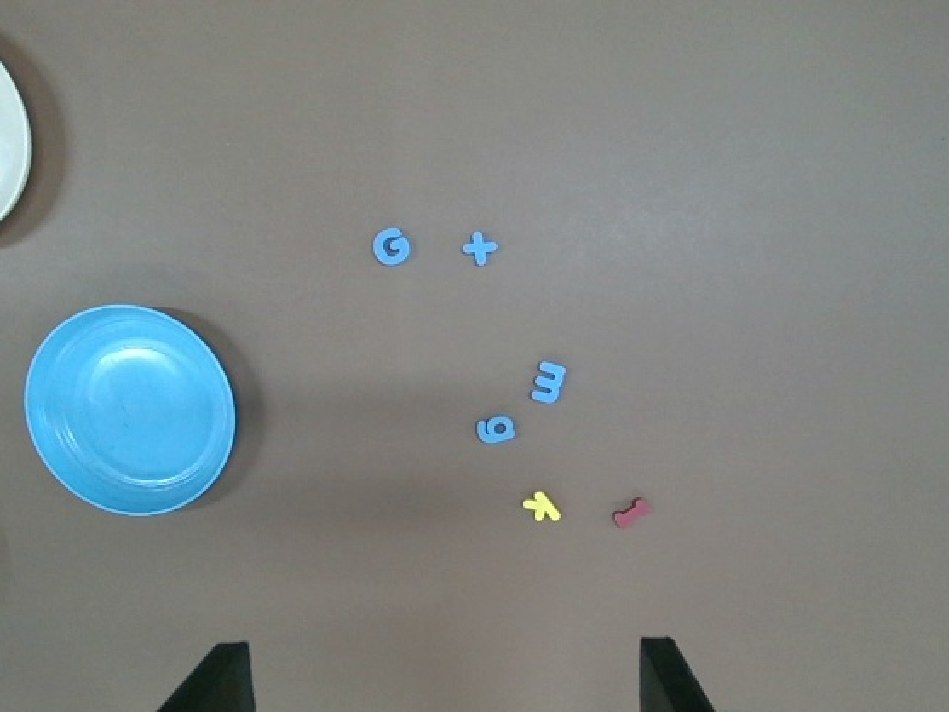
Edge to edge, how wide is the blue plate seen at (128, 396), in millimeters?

198

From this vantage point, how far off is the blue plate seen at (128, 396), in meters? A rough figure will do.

0.62

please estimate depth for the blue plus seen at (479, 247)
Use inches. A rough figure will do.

23

